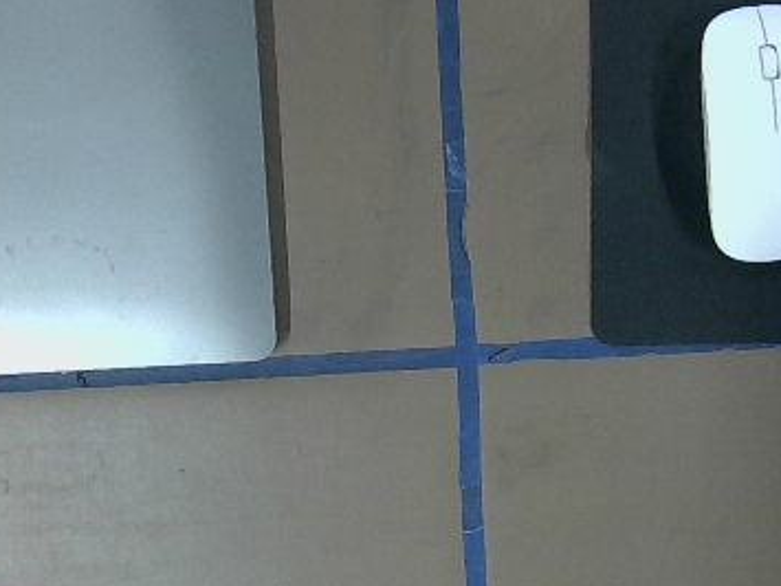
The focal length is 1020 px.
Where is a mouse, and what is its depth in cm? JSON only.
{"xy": [764, 56], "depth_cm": 44.2}
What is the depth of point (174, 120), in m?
0.46
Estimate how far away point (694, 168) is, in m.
0.47
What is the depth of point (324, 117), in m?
0.47
